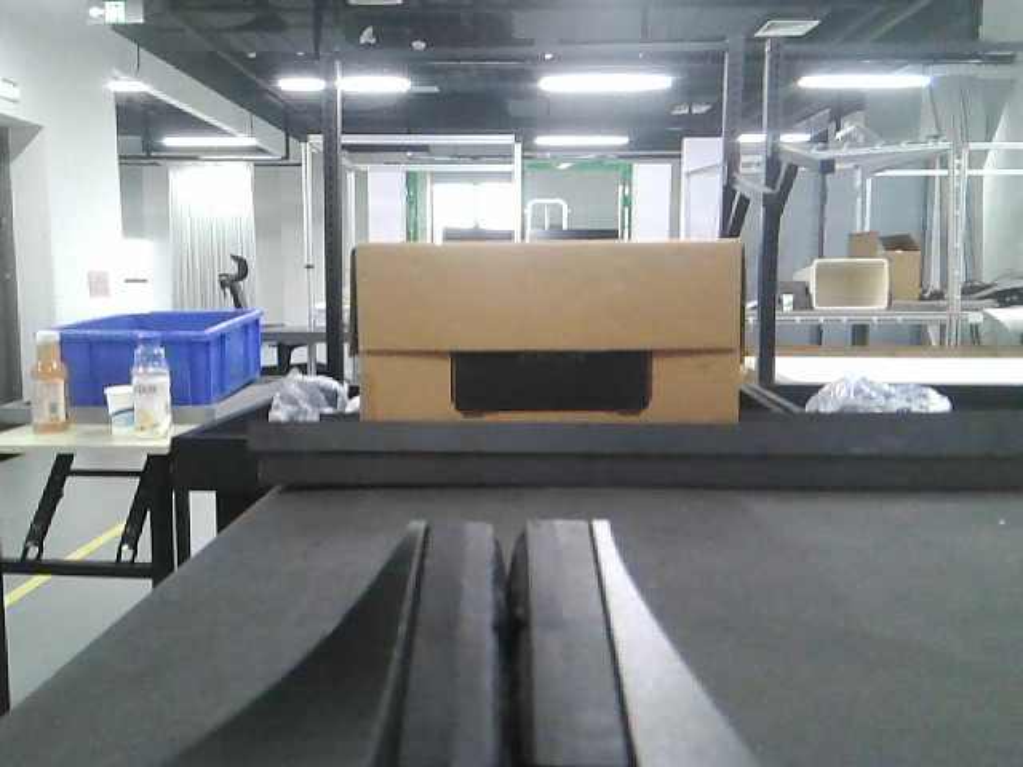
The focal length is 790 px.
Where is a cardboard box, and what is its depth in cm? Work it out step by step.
Position in the image: (566, 320)
Opposite edges: (355, 331), (739, 331)
Size in pixels = 739 - 355 = 384 px
Real size ≈ 45.6 cm
Depth = focal length × real size / size in pixels = 790 × 45.6 / 384 = 93.8 cm
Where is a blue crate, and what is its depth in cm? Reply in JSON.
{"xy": [211, 347], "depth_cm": 159.3}
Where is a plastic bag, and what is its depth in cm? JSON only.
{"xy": [854, 392], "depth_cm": 168.0}
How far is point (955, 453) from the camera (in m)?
0.911
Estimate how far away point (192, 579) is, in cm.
69.8
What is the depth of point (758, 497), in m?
0.896
